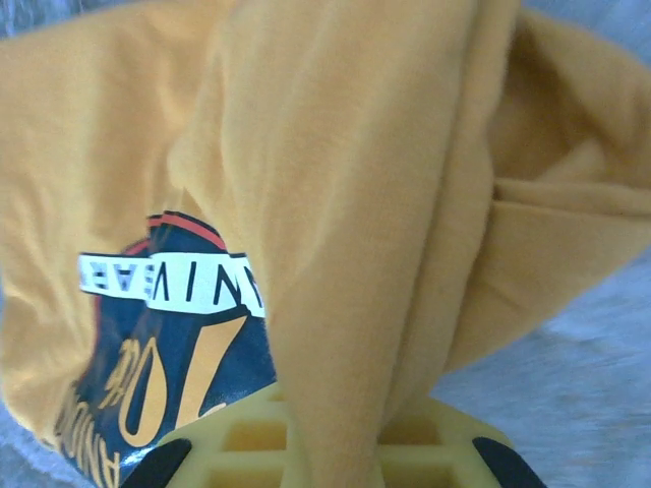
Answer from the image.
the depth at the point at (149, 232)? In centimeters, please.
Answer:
16.5 cm
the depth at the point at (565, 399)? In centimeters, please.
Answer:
13.9 cm
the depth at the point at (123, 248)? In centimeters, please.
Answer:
17.2 cm
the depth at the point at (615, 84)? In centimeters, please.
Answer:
12.5 cm
